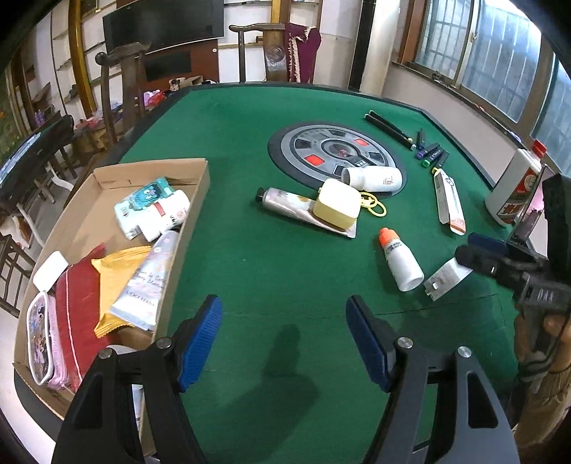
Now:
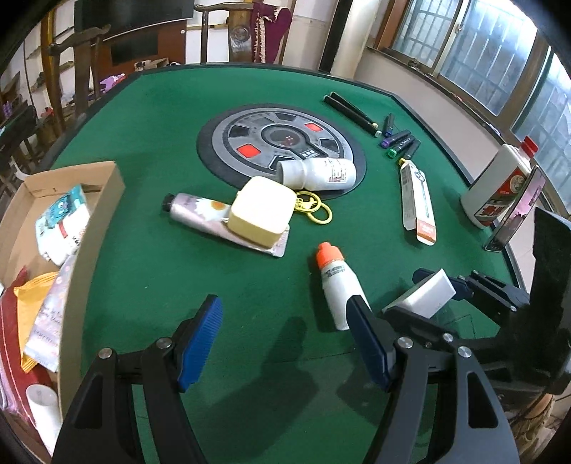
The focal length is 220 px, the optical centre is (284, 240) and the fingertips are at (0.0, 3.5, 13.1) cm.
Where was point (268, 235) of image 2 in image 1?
[347, 220]
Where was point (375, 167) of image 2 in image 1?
[413, 175]
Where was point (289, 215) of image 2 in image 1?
[359, 207]
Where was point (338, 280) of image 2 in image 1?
[399, 252]
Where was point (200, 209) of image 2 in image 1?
[290, 200]
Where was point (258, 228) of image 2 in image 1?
[340, 214]
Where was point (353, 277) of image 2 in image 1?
[409, 251]
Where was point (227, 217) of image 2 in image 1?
[311, 208]
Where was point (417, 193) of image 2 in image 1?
[448, 195]
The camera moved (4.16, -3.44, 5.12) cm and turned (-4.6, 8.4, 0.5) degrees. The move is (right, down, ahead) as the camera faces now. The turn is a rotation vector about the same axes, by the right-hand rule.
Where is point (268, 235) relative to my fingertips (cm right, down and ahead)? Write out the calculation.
In image 1: (347, 220)
Lens distortion: small
Without the rotation = (347, 220) rotated by (4.6, -8.4, -0.5) degrees = (313, 202)
Parallax in x = 313 − 268 = 45 px
Pixels from centre = 313 − 284 = 29 px
Depth = (focal length × move right − pixels from centre × move ahead) ÷ parallax = (220 × 4.16 − 29 × 5.12) ÷ 45 = (915.2 − 148.48) ÷ 45 = 766.72 ÷ 45 = 17.0 cm
Right of the camera = (x − centre x) × depth ÷ focal length = (268 − 284) × 17.0 ÷ 220 = -1.2 cm
Down from the camera = (y − centre y) × depth ÷ focal length = (235 − 240) × 17.0 ÷ 220 = -0.4 cm
Offset = (right, down, depth) − fingertips = (-1.2, -0.4, 17.0) − (0.0, 3.5, 13.1) = (-1.2, -3.9, 3.9) cm
If I closed now, would that point be between the fingertips? no
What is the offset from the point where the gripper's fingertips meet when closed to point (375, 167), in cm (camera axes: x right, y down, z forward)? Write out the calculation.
In image 1: (413, 175)
Lens distortion: too large to triangulate
Depth by eye ≈ 28.3 cm
Right of the camera ≈ 12.9 cm
Down from the camera ≈ -10.5 cm
Offset = (right, down, depth) − fingertips = (12.9, -10.5, 28.3) − (0.0, 3.5, 13.1) = (12.9, -14.0, 15.2) cm
If I closed now, would that point be between the fingertips? no
